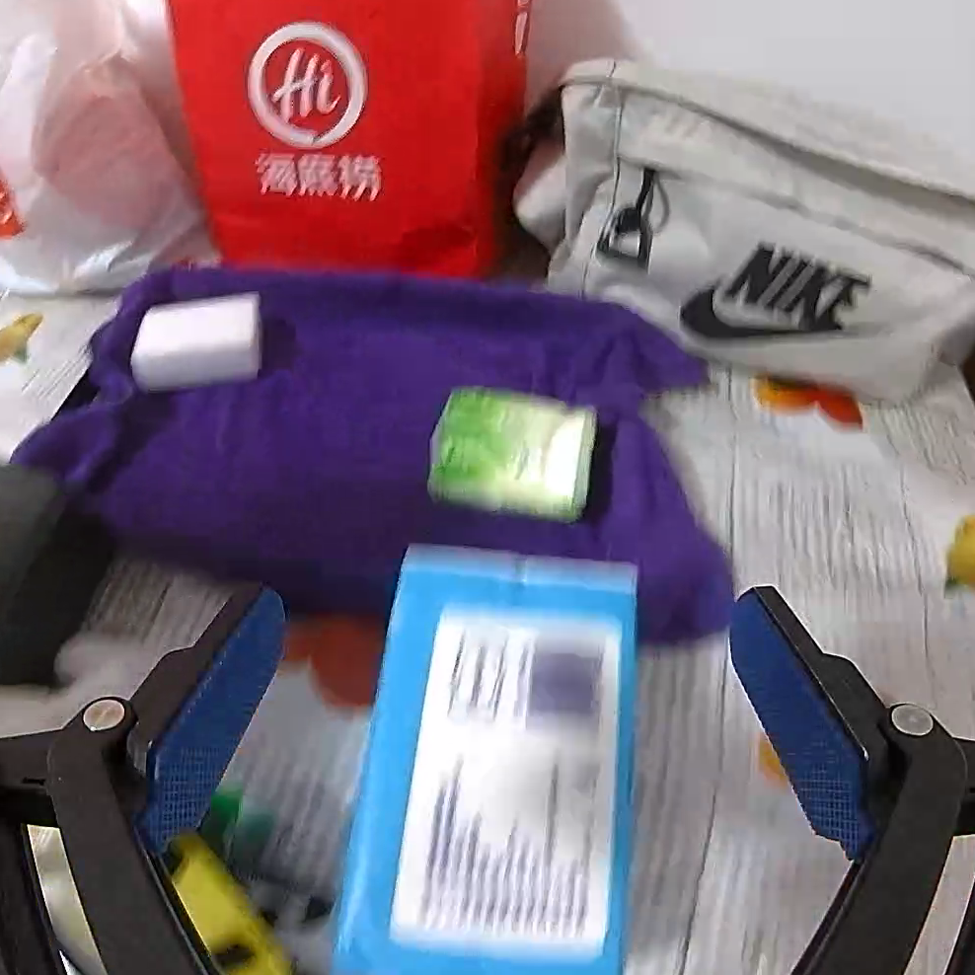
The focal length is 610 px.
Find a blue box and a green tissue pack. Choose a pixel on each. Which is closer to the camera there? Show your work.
Blue box: pixel (492, 820), depth ≈ 15.9 cm
Green tissue pack: pixel (503, 450), depth ≈ 29.4 cm
Comparison: 15.9 < 29.4
Closer: blue box
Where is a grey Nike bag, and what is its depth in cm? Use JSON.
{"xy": [793, 236], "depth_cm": 32.1}
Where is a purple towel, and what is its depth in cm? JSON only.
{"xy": [289, 477], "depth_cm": 31.0}
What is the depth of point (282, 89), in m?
0.33
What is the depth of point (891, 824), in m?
0.05
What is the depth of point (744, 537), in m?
0.30
